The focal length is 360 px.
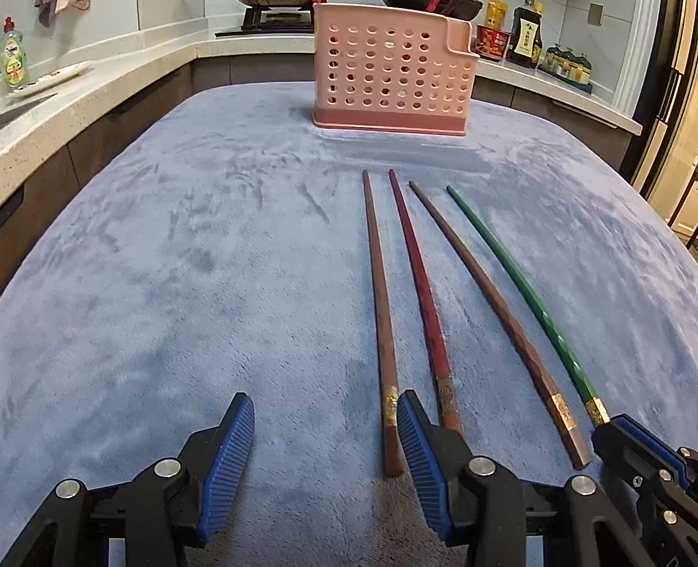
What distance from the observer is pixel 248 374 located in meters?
0.151

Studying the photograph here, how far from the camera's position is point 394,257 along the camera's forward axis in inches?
8.55

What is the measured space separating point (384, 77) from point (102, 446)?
0.398 m

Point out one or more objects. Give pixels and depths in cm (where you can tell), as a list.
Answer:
- dish-soap bottle (13, 54)
- pink perforated holder (392, 77): 33.7 cm
- red chopstick (418, 277): 20.2 cm

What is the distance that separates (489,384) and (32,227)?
0.419 m

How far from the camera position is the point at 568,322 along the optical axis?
19.1 centimetres

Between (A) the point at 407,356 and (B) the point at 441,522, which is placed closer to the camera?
(B) the point at 441,522

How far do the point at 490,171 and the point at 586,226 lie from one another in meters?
0.110

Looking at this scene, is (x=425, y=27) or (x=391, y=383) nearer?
(x=391, y=383)

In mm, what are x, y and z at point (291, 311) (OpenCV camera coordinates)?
(-29, 14, 179)

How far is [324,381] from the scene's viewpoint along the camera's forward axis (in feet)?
0.502

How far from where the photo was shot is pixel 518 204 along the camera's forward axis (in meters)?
0.285

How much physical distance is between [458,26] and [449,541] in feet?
1.579

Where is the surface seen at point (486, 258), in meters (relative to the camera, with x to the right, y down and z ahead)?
(0.092, -0.018, 0.226)

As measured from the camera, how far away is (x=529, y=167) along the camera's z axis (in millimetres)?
352

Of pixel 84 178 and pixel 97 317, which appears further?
pixel 84 178

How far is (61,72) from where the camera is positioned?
46.9 cm

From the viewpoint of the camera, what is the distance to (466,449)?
86mm
